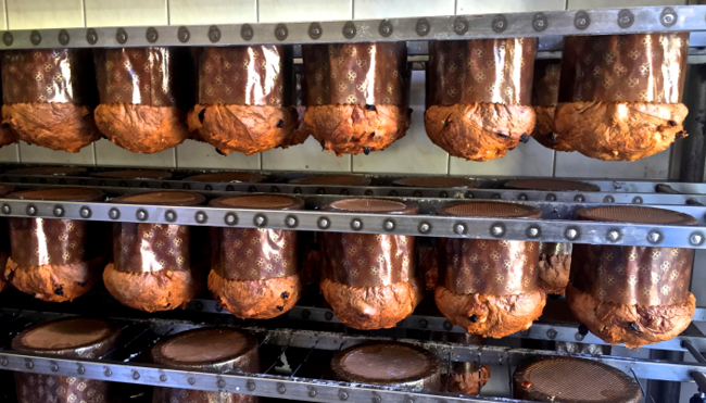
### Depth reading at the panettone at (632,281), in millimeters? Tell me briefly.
932 millimeters, roughly.

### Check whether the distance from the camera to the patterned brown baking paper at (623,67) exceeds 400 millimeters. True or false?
true

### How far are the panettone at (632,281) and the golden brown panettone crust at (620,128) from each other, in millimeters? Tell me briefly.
Around 210 millimeters.

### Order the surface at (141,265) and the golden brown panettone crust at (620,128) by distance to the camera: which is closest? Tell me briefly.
The nearer one is the golden brown panettone crust at (620,128).

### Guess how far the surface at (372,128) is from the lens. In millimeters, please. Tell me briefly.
That's 982 millimeters.

